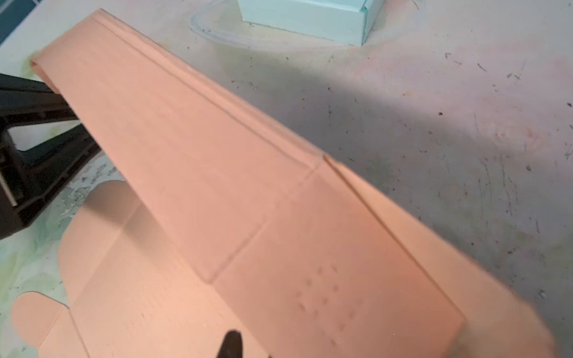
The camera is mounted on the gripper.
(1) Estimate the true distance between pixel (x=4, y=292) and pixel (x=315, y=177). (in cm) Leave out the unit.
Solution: 37.8
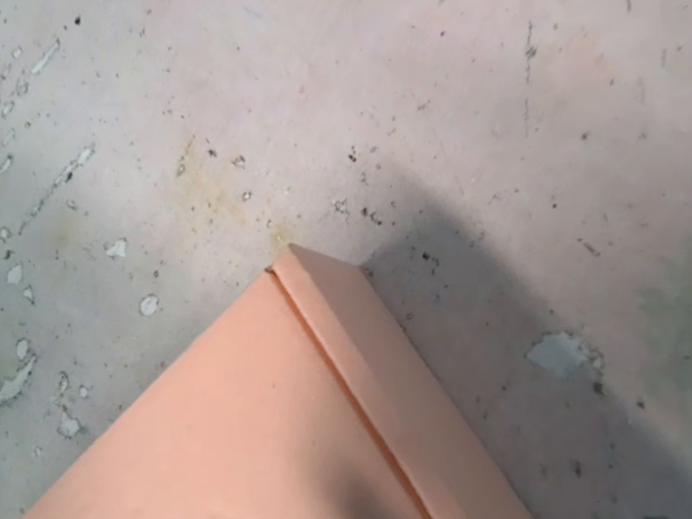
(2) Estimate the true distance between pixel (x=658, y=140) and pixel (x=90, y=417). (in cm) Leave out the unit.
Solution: 19.1
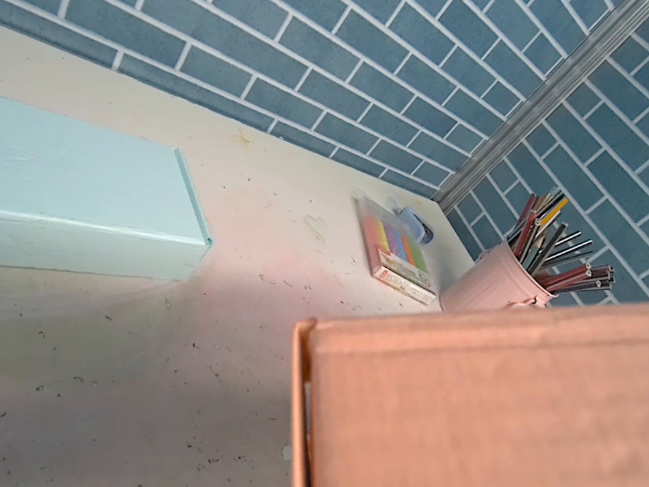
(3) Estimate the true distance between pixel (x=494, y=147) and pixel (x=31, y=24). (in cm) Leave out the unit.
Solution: 74.9
